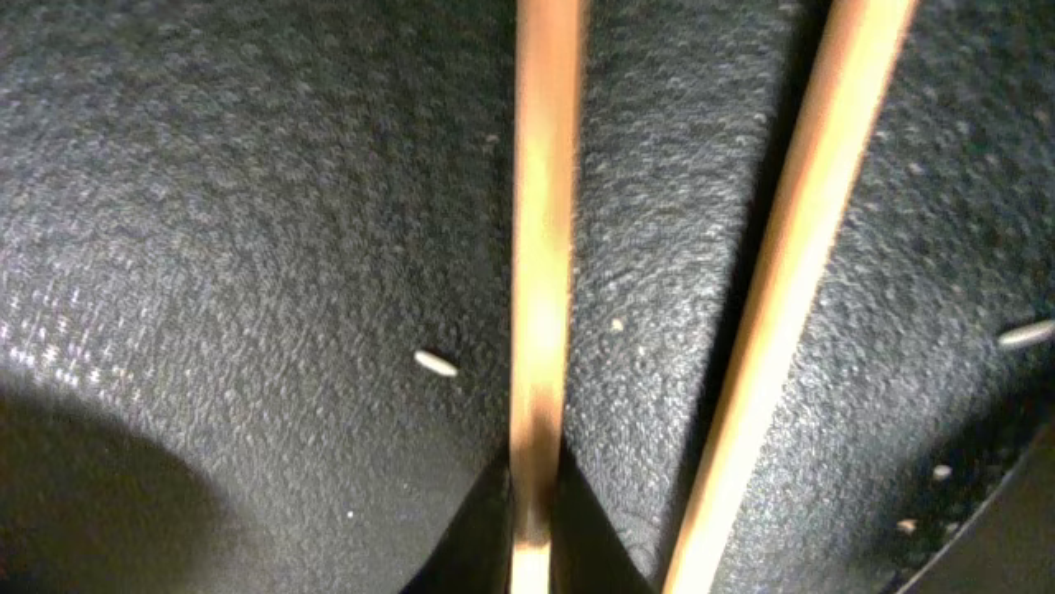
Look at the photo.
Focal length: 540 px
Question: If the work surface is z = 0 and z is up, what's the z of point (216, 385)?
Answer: It's 0.0 centimeters up.

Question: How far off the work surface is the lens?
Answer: The camera is at 7.1 centimeters.

